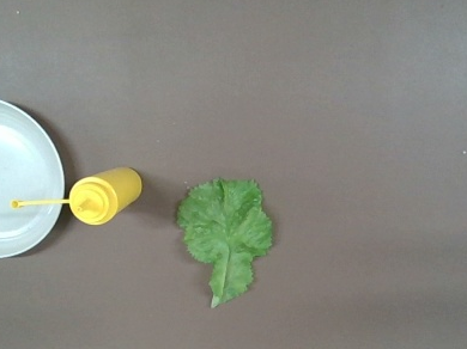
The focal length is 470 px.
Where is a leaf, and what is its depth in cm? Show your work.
Pixel: (225, 225)
Edge pixels: (208, 182), (250, 282)
Span in pixels = √((250 - 208)² + (282 - 182)²) = 108 px
Real span ≈ 14.1 cm
Depth = focal length · real span / span in pixels = 470 · 14.1 / 108 = 61.4 cm
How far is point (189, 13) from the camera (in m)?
0.54
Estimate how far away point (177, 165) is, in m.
0.58
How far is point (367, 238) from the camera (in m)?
0.60
